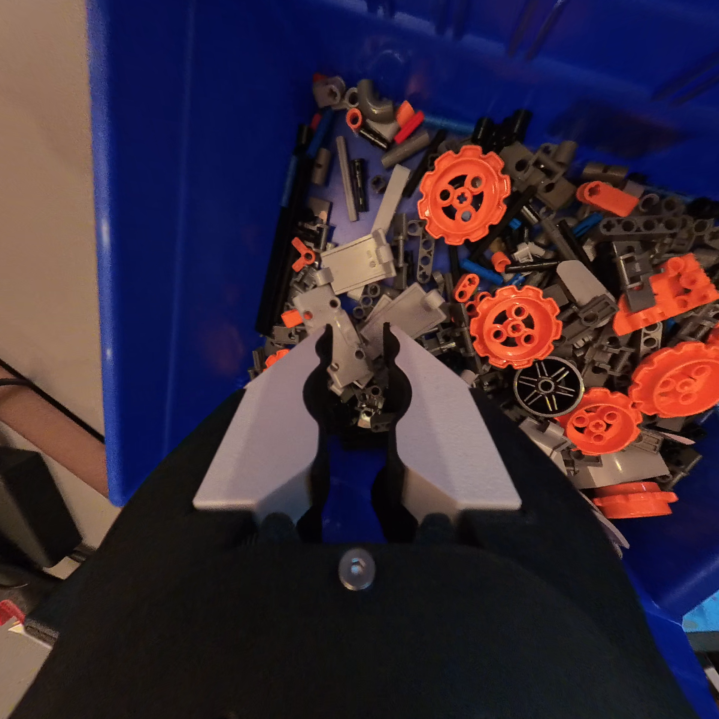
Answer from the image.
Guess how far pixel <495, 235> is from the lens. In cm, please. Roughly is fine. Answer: I'd say 15 centimetres.
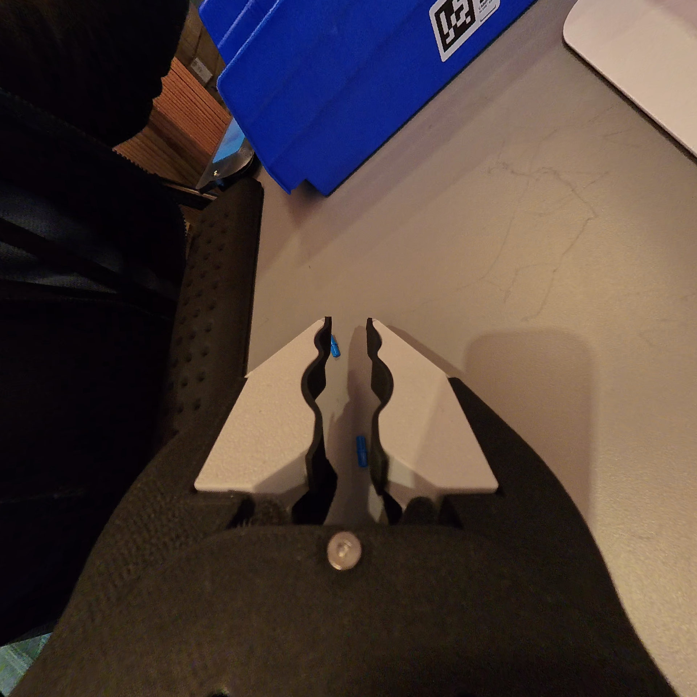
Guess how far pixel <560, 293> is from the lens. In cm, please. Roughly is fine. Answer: I'd say 13 centimetres.
